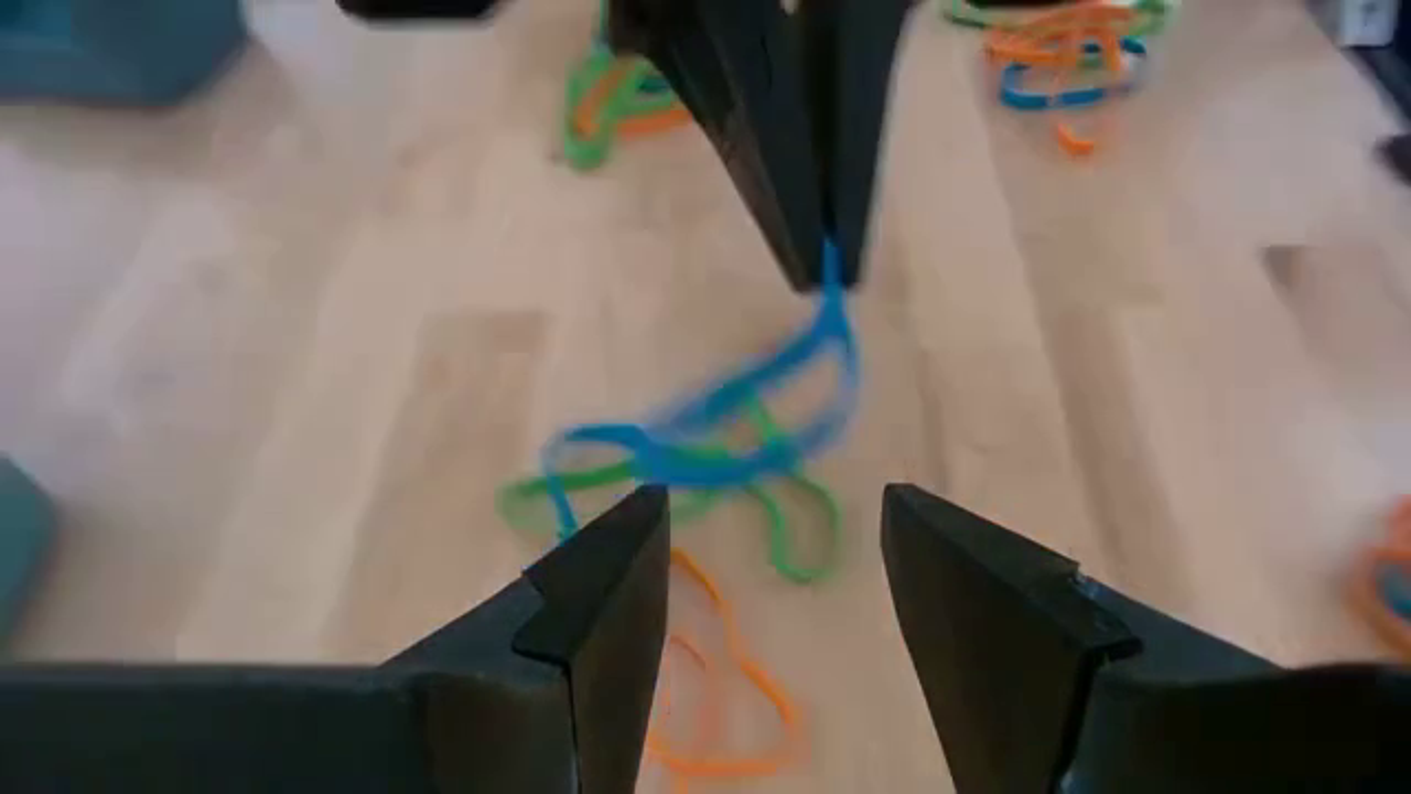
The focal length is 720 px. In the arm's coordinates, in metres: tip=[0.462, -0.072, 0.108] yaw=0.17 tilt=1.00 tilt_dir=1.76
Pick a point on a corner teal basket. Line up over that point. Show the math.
Corner teal basket: at (91, 51)
Where the gripper would land: (761, 710)
Offset right in the image ~ -0.304 m
Offset up in the image ~ 0.279 m
Image right, in the arm's axes = (cos(yaw), sin(yaw)) = (cos(0.17), sin(0.17)) = (0.986, 0.169)
Image up, in the arm's axes = (-sin(yaw), cos(yaw)) = (-0.169, 0.986)
Move = offset right * image right + offset up * image up = -0.304 * (0.986, 0.169) + 0.279 * (-0.169, 0.986) = (-0.347, 0.224) m
Goal = tip + move = (0.462, -0.072) + (-0.347, 0.224) = (0.115, 0.152) m
Length of the move = sqrt((-0.347)**2 + 0.224**2) = 0.413 m
Lined up already (within 0.02 m)? 0.413 >= 0.02, so no
